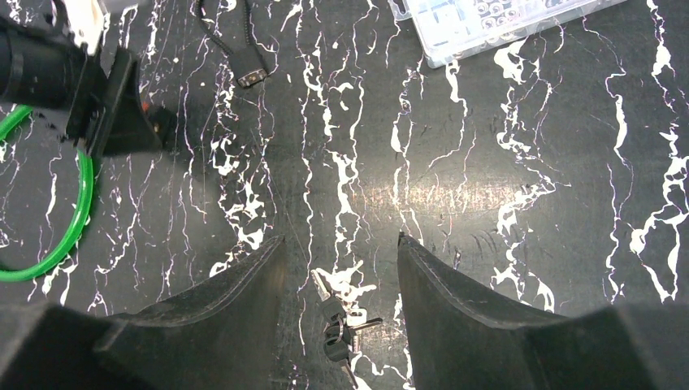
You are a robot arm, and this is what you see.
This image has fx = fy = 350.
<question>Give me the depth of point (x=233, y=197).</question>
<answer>around 37.1 cm</answer>
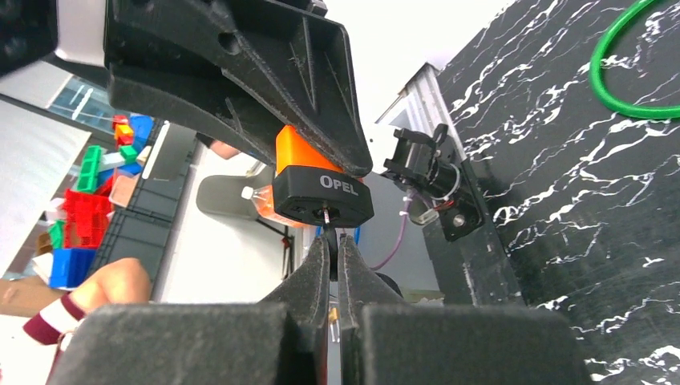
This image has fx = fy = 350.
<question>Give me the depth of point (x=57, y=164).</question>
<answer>around 250.8 cm</answer>
